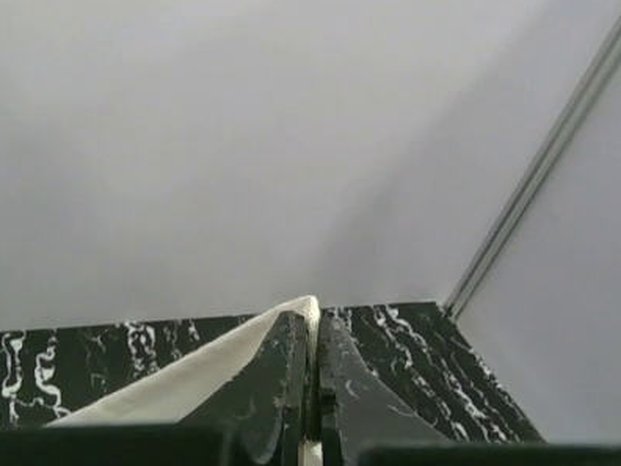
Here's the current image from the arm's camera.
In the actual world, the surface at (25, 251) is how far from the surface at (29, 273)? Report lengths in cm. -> roughly 3.7 cm
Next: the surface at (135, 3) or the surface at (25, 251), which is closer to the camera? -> the surface at (135, 3)
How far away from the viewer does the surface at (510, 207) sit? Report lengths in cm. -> roughly 109.9 cm
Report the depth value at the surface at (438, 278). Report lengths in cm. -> roughly 116.9 cm
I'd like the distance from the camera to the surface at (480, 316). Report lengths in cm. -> roughly 117.7 cm
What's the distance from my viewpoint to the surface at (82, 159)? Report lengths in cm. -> roughly 69.8 cm
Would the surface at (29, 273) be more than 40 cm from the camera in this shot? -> yes
